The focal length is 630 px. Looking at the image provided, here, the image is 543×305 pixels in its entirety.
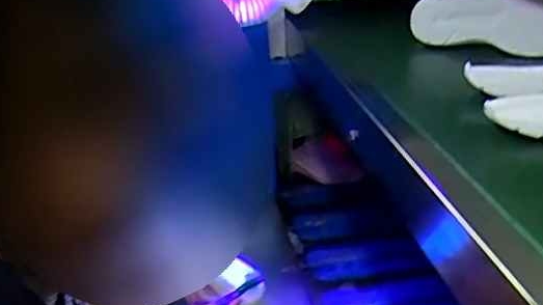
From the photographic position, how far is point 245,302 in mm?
903

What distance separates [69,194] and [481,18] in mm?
739

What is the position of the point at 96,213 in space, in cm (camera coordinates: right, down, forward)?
(-31.3, 10.8, 112.8)

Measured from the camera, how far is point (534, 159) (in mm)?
595

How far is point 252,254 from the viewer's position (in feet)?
4.16

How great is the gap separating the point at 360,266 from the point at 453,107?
16.50 inches

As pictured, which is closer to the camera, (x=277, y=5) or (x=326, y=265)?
(x=277, y=5)

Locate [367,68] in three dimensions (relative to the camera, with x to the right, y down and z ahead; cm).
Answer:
(16.7, -14.6, 109.1)

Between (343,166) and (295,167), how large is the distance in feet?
0.33

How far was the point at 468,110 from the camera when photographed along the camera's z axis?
75.0 cm

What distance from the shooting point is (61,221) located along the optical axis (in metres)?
1.17

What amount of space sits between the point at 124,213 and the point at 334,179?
41.5 centimetres

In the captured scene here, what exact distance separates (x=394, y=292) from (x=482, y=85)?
1.522ft

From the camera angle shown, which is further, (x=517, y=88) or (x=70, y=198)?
(x=70, y=198)

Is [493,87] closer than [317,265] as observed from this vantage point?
Yes

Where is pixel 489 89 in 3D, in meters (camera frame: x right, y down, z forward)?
(0.236, -0.068, 0.674)

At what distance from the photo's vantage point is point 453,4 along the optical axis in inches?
31.70

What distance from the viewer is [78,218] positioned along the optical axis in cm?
116.3

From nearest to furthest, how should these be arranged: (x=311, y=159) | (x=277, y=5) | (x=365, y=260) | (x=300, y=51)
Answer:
1. (x=277, y=5)
2. (x=300, y=51)
3. (x=365, y=260)
4. (x=311, y=159)

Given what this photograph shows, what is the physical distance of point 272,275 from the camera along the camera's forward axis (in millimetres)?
1283

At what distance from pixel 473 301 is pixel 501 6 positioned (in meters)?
0.41

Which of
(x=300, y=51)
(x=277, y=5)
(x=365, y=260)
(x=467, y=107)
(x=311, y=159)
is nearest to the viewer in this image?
(x=277, y=5)

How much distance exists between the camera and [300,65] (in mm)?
1013
